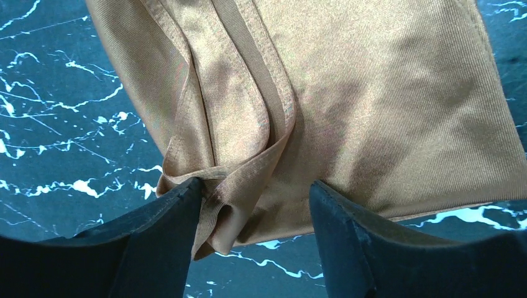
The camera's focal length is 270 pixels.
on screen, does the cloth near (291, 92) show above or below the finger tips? Above
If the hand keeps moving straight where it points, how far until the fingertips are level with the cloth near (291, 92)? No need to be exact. Approx. 1 in
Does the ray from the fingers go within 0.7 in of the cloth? No
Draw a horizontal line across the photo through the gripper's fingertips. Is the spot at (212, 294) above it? No
